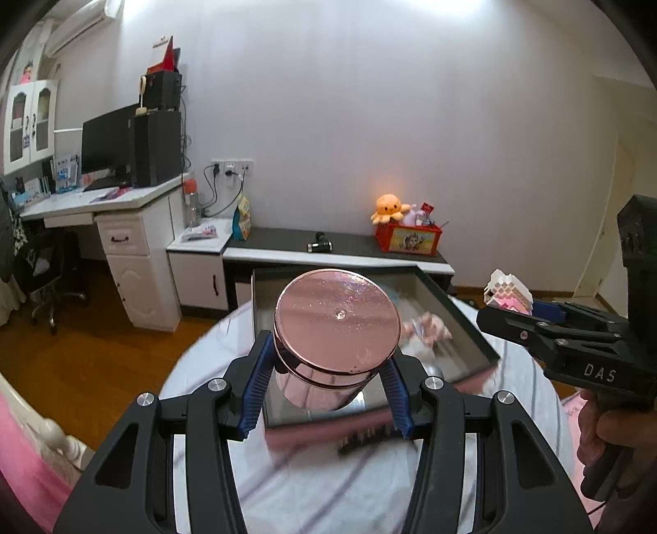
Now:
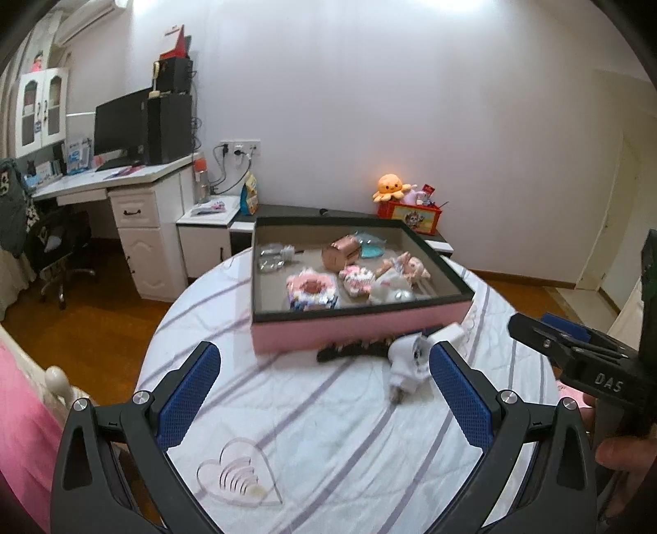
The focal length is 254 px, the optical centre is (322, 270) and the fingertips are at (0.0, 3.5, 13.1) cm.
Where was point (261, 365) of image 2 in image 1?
[277, 464]
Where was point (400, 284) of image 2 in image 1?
[426, 357]
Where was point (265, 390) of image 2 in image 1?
[285, 492]
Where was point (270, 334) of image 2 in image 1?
[285, 436]
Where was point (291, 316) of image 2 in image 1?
[307, 422]
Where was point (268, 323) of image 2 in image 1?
[282, 427]
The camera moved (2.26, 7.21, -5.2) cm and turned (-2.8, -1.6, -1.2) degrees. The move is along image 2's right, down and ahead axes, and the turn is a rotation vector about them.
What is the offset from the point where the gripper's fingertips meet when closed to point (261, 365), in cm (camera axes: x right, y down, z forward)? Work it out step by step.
In image 1: (277, 464)
Lens distortion: too large to triangulate
Estimated depth: about 24.4 cm
Right of the camera: about -6.3 cm
Down from the camera: about 9.9 cm
From the fingertips = (right, down, depth) - fingertips = (-6.3, 9.9, 24.4) - (0.0, 3.5, 13.1) = (-6.3, 6.4, 11.3) cm
Between the fingers? no
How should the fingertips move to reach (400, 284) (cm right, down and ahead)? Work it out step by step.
In image 1: (426, 357)
Lens distortion: too large to triangulate
Estimated depth: about 31.1 cm
Right of the camera: about 10.0 cm
Down from the camera: about 1.7 cm
From the fingertips = (right, down, depth) - fingertips = (10.0, 1.7, 31.1) - (0.0, 3.5, 13.1) = (10.0, -1.8, 18.0) cm
Between the fingers? no
